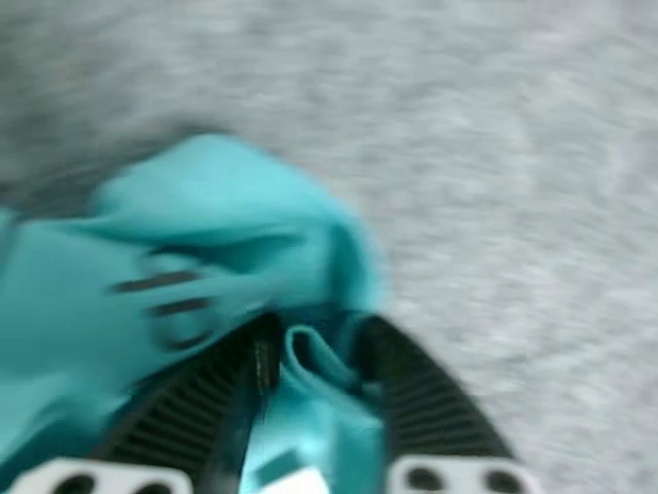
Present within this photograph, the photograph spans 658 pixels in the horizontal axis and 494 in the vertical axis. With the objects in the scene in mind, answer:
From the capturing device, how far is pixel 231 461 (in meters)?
0.092

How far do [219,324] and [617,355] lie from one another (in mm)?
105

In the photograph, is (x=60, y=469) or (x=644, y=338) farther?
(x=644, y=338)

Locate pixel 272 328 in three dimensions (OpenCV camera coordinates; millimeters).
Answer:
(-12, 22, 118)

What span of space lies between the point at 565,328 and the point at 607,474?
0.155 ft

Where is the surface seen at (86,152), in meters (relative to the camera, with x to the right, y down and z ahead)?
(-0.059, -0.023, 0.118)

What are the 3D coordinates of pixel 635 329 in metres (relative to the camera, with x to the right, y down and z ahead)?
(0.083, 0.023, 0.123)

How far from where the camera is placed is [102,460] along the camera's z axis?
0.075 m

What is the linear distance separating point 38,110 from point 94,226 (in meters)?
0.035

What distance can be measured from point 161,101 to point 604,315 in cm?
12.6

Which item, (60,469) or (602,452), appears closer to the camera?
(60,469)

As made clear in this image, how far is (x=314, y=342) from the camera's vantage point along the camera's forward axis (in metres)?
0.117

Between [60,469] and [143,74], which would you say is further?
[143,74]

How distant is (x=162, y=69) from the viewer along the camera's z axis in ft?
0.372

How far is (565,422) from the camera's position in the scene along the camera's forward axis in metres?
0.130

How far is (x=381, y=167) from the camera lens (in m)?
0.117

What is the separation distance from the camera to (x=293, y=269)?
11.6cm

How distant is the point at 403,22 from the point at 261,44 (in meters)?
0.034

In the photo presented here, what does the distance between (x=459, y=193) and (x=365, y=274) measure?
31 millimetres

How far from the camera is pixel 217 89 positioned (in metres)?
0.114

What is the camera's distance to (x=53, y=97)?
11.5 centimetres
